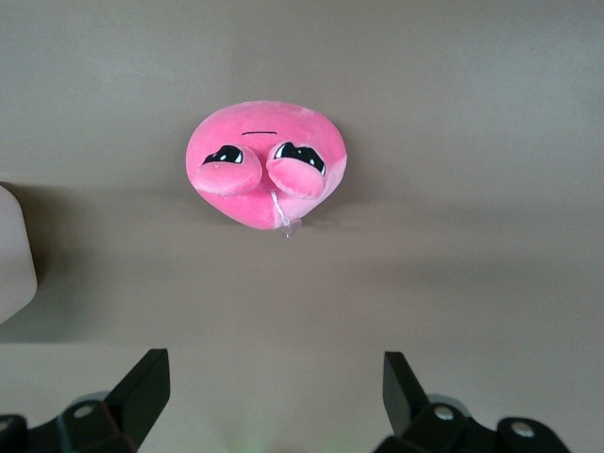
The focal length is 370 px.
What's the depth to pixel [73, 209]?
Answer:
531 mm.
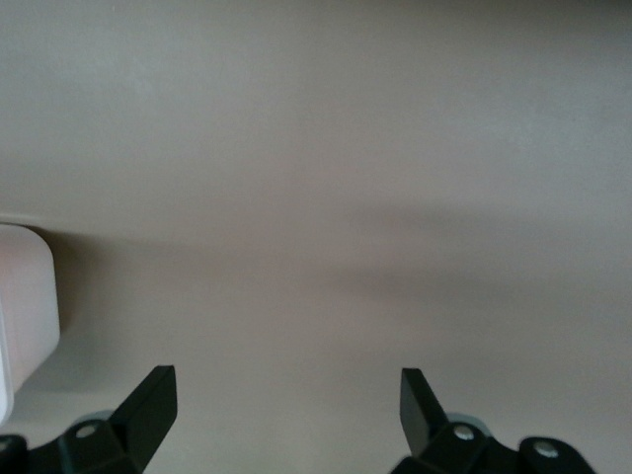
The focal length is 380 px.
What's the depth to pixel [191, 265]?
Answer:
527 mm.
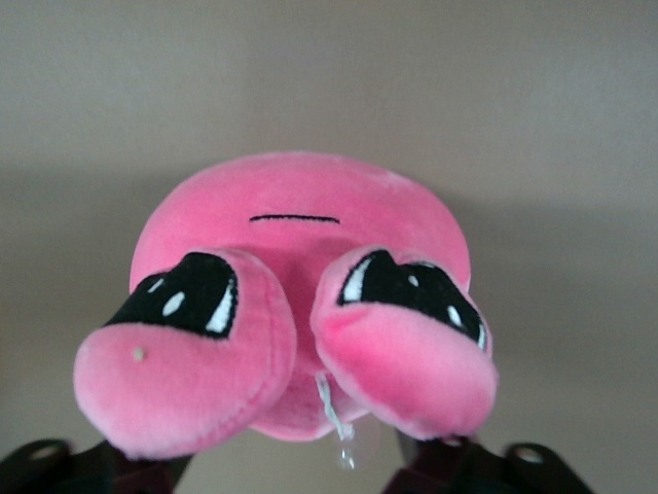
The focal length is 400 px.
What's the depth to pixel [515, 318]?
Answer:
306 mm.
